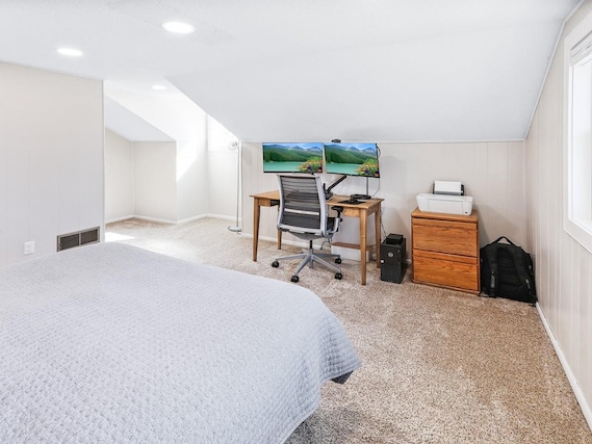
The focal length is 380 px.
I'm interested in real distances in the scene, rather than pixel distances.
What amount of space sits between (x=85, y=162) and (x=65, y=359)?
329cm

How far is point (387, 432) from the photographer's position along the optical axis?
1.65 m

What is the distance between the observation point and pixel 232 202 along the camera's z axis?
246 inches

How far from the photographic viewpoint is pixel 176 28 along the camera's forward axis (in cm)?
234

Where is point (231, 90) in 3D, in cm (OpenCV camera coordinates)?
(-64, -130, 375)

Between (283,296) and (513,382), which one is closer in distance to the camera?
(283,296)

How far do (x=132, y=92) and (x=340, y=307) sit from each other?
3.83 metres

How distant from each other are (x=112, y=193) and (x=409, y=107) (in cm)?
481

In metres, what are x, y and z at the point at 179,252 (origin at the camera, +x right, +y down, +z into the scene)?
(-1.39, 0.36, 4.52)

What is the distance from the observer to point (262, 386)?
1040 millimetres

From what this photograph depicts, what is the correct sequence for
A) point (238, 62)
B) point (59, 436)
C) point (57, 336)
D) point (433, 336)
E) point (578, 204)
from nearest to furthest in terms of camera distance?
point (59, 436) < point (57, 336) < point (578, 204) < point (433, 336) < point (238, 62)

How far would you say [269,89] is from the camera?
359 centimetres

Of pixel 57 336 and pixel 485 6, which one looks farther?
pixel 485 6

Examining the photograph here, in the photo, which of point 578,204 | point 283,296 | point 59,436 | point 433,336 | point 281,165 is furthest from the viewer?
point 281,165

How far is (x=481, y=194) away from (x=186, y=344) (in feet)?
11.2

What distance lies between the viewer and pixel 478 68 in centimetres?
272

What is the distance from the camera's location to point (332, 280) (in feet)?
11.8

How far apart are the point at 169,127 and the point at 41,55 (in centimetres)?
256

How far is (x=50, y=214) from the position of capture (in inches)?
139

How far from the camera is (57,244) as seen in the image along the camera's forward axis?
11.9 ft

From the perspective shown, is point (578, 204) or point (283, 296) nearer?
point (283, 296)

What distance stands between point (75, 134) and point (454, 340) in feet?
12.4

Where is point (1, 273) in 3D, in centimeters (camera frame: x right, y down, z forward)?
(-129, 23, 166)
